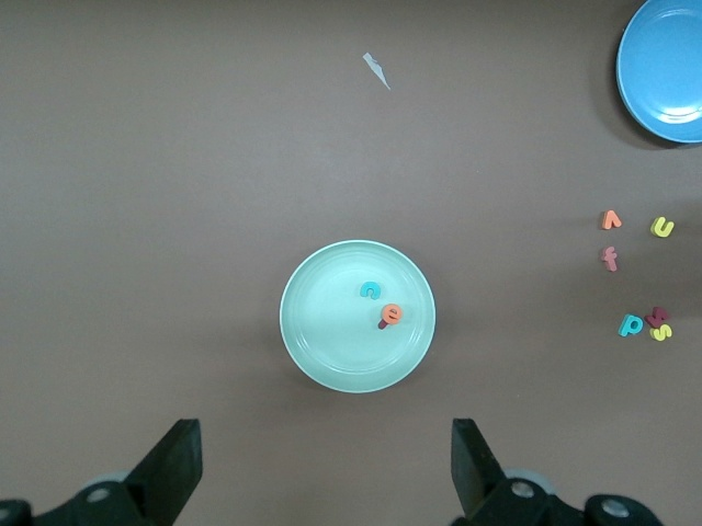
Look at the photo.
(1) Estimate the distance between the camera and point column 373, row 379. Report lengths in cm. Number only.
Solution: 55.3
(2) What depth does the camera see point column 295, row 439 at, in cm? Number only.
Solution: 57.5
(3) Please tell me the depth of point column 132, row 414 as seen from the camera. Report lengths in cm. Number only.
Solution: 56.5
(4) Give me the range from the camera to point column 216, row 49. Report lengths in cm. Number only.
Solution: 53.1
(5) How far is point column 558, row 493 from where the picture was taken, in cm? Number only.
Solution: 59.4
